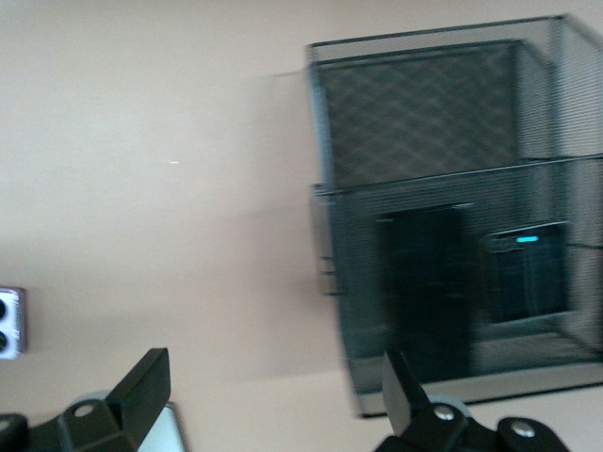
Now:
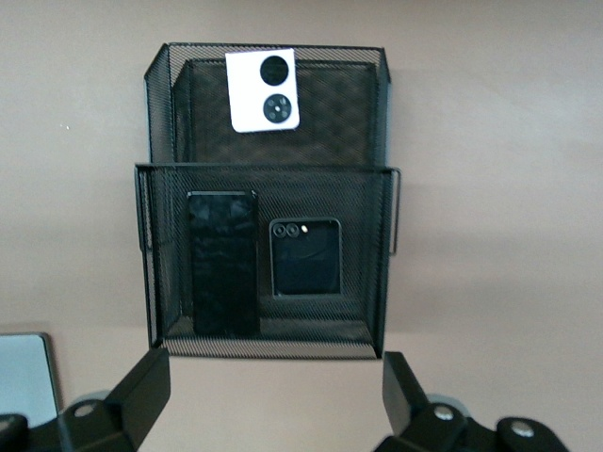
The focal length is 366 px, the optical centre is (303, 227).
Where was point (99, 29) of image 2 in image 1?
[202, 44]
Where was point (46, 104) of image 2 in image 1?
[148, 138]
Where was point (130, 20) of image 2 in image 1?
[236, 28]
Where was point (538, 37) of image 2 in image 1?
out of view
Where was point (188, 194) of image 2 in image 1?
[383, 218]
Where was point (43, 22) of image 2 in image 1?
[138, 46]
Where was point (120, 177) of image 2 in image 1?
[240, 210]
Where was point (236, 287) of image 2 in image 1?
[449, 320]
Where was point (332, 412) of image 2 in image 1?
hidden
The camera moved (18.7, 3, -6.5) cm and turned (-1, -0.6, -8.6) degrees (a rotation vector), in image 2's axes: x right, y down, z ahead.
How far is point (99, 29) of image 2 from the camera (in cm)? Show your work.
Match in image 1: (202, 44)
Lens distortion: small
With the camera's turn undone = (202, 44) rotated by (1, 0.6, 8.6) degrees = (234, 24)
Parallax in x = 234 - 99 = 135 px
Pixels from centre = 234 - 303 = -69 px
Depth = (focal length * move right - pixels from centre * move ahead) / parallax = (366 * 18.7 - (-69) * (-6.5)) / 135 = (6844.2 - 448.5) / 135 = 6395.7 / 135 = 47.4 cm
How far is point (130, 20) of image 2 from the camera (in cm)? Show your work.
Match in image 1: (236, 28)
Lens distortion: small
With the camera's turn undone = (236, 28) rotated by (1, 0.6, 8.6) degrees = (271, 12)
Parallax in x = 271 - 130 = 141 px
Pixels from centre = 271 - 303 = -32 px
Depth = (focal length * move right - pixels from centre * move ahead) / parallax = (366 * 18.7 - (-32) * (-6.5)) / 141 = (6844.2 - 208) / 141 = 6636.2 / 141 = 47.1 cm
